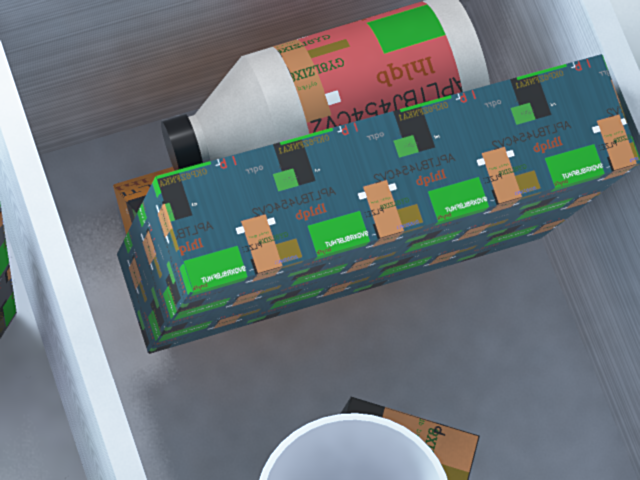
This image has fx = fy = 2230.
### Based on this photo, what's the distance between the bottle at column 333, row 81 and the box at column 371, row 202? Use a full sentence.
The 3D distance between the bottle at column 333, row 81 and the box at column 371, row 202 comes to 128 mm.

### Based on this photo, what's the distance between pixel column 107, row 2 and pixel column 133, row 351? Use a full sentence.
The 3D distance between pixel column 107, row 2 and pixel column 133, row 351 comes to 219 mm.

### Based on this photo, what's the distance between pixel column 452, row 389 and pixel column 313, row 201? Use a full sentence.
The 3D distance between pixel column 452, row 389 and pixel column 313, row 201 comes to 266 mm.

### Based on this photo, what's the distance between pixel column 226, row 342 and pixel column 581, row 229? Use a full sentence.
The 3D distance between pixel column 226, row 342 and pixel column 581, row 229 comes to 207 mm.

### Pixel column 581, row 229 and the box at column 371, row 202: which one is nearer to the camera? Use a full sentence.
When pixel column 581, row 229 and the box at column 371, row 202 are compared by distance to the camera, the closer is the box at column 371, row 202.

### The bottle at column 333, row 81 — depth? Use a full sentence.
From the viewpoint of this photo, the bottle at column 333, row 81 is 1125 mm away.

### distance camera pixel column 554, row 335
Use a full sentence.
From the lens, pixel column 554, row 335 is about 1258 mm away.

